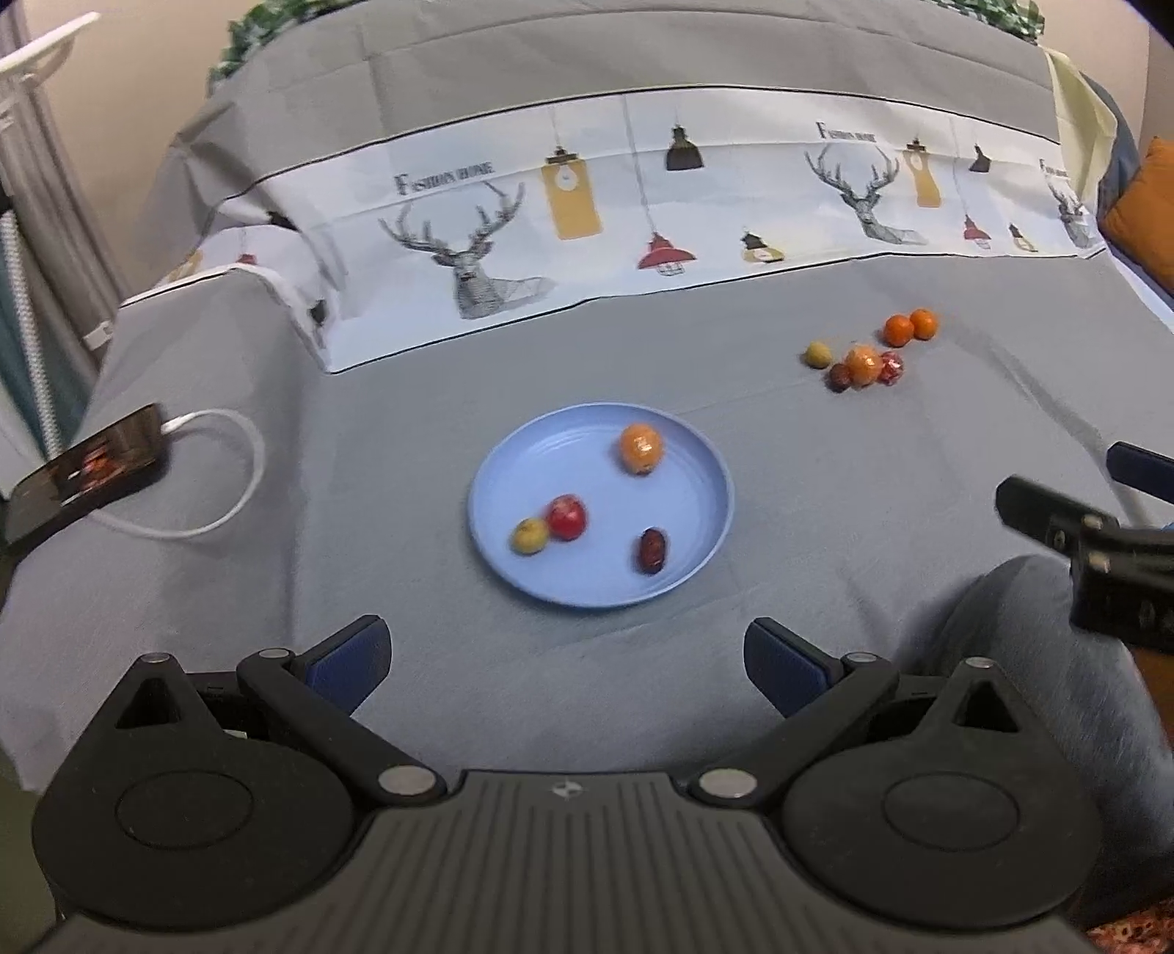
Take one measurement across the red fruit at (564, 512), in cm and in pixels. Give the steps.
Real size ≈ 3.3 cm
Edge pixels: (558, 497), (576, 539)
Apparent size = √((576 − 558)² + (539 − 497)²) = 46 px
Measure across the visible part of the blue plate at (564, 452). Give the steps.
Real size ≈ 19.9 cm
Edge pixels: (469, 505), (733, 505)
Apparent size = 733 − 469 = 264 px
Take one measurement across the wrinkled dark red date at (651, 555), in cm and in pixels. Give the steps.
Real size ≈ 3.2 cm
Edge pixels: (650, 574), (653, 528)
Apparent size = √((653 − 650)² + (574 − 528)²) = 46 px
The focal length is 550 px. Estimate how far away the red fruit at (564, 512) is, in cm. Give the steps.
Distance from the camera = focal length × real size ÷ apparent size = 550 × 3.3 ÷ 46 = 39.5 cm
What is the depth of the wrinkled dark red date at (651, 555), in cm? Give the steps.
Distance from the camera = focal length × real size ÷ apparent size = 550 × 3.2 ÷ 46 = 38.3 cm
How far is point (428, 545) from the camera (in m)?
0.420
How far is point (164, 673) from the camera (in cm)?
7.7
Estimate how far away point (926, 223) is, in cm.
68.9
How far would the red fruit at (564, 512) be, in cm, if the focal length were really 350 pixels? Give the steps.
Distance from the camera = focal length × real size ÷ apparent size = 350 × 3.3 ÷ 46 = 25.1 cm
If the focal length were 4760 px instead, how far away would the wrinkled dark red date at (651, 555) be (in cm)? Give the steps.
Distance from the camera = focal length × real size ÷ apparent size = 4760 × 3.2 ÷ 46 = 331.1 cm
